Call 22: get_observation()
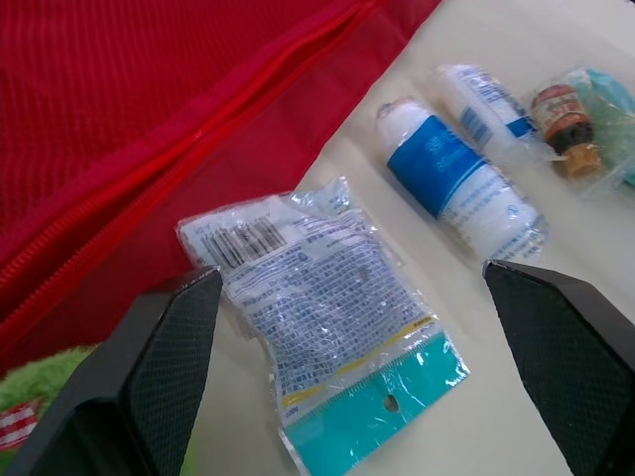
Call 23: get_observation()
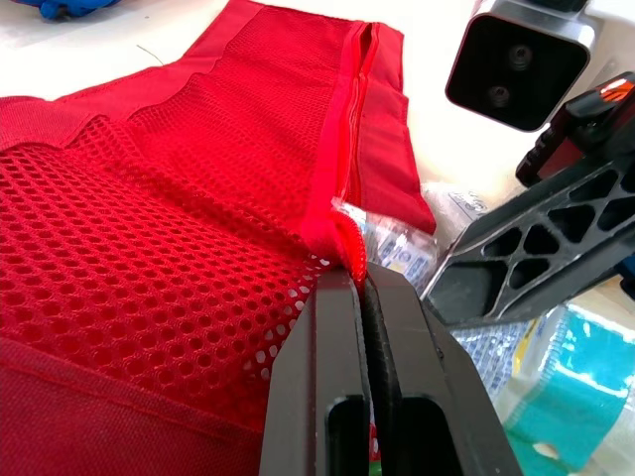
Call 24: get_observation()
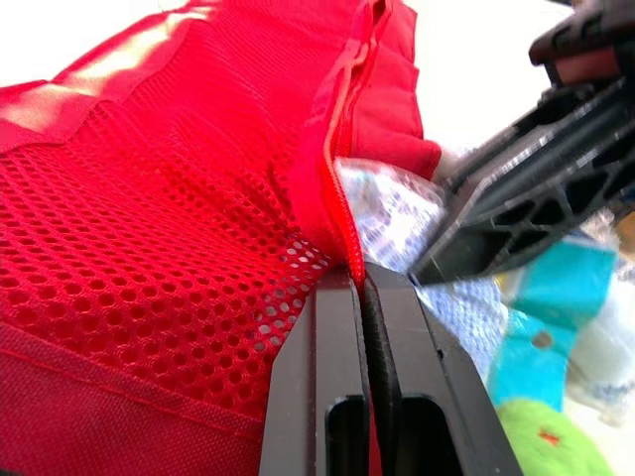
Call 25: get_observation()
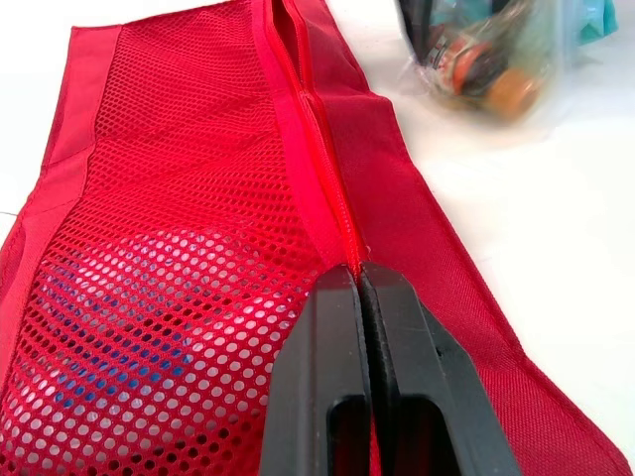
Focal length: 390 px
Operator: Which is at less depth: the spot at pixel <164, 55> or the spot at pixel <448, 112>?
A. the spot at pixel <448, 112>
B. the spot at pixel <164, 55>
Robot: A
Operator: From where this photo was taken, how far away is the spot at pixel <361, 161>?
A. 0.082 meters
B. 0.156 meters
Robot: B
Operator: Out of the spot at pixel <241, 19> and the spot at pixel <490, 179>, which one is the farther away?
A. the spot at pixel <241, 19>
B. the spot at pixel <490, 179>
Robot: A
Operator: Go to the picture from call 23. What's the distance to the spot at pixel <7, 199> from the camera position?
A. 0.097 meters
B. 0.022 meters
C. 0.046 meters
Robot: A
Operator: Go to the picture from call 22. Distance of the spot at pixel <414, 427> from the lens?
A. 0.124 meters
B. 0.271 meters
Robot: A
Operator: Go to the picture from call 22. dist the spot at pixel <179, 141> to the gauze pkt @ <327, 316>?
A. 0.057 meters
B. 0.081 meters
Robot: B
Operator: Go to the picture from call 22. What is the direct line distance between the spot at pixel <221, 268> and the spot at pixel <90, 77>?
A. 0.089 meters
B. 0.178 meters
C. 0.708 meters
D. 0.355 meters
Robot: A
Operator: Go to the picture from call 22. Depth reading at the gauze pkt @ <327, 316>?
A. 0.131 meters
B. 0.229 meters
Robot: A
